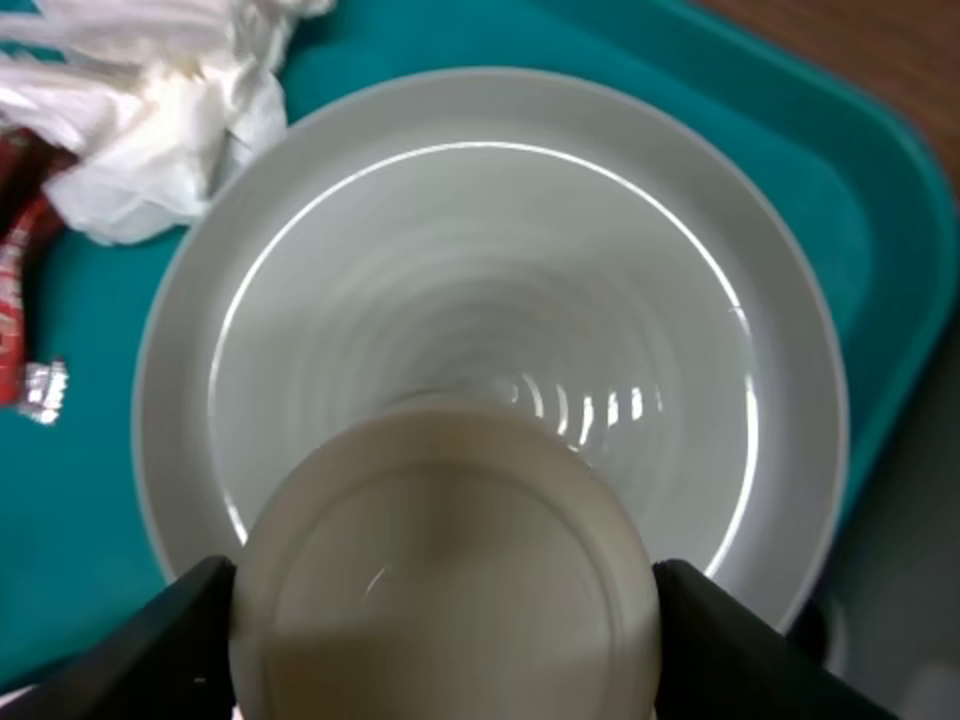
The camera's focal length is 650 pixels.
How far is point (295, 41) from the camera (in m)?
0.198
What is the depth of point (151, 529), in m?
0.169
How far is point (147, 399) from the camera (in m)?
0.173
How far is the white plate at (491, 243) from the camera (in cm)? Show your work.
Physical size ≈ 18.2 cm
Opposite edges: (156, 305), (839, 364)
Size in the image = √((839 - 156)² + (364 - 305)²) = 686 px
Distance from the camera = focal length · physical size / size in the image = 650 · 18.2 / 686 = 17.2 cm
